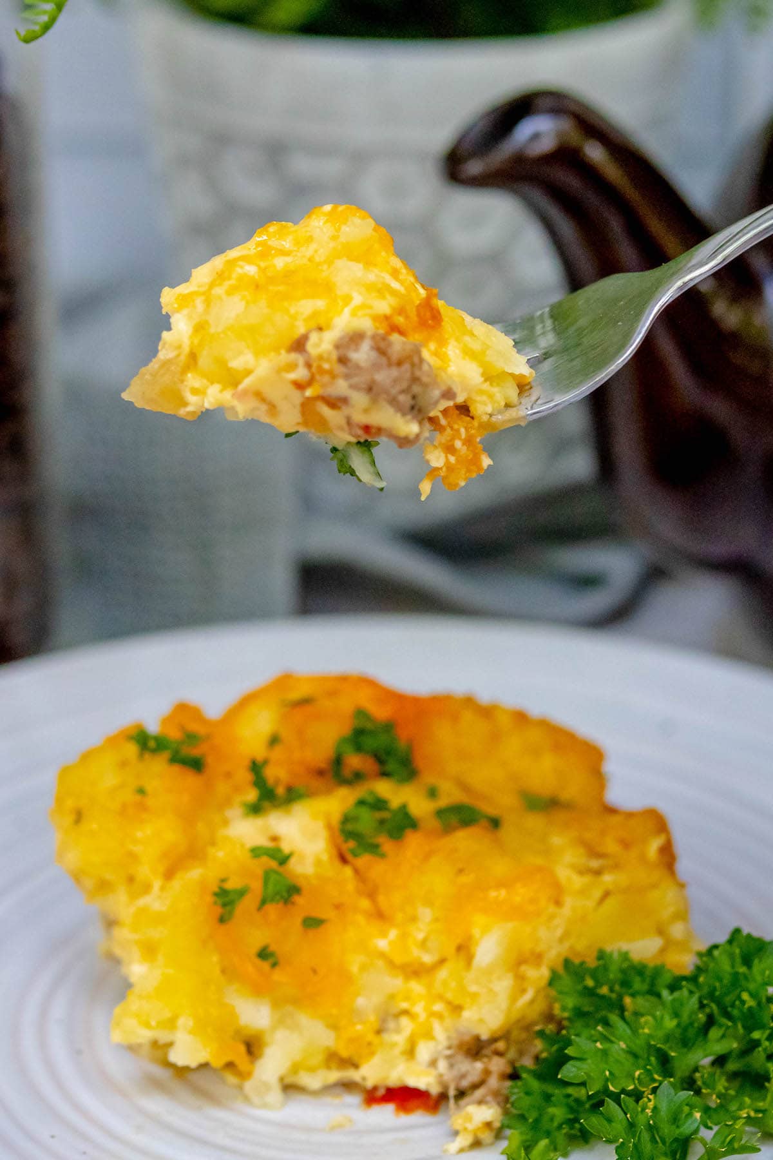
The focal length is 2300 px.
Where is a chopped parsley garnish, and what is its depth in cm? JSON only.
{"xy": [375, 748], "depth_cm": 33.9}
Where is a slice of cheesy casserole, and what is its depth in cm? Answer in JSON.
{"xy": [358, 885], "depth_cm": 31.8}
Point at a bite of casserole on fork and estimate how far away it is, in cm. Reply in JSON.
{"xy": [333, 348], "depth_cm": 27.3}
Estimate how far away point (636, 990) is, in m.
0.31
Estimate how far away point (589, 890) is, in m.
0.32
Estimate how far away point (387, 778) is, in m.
0.34
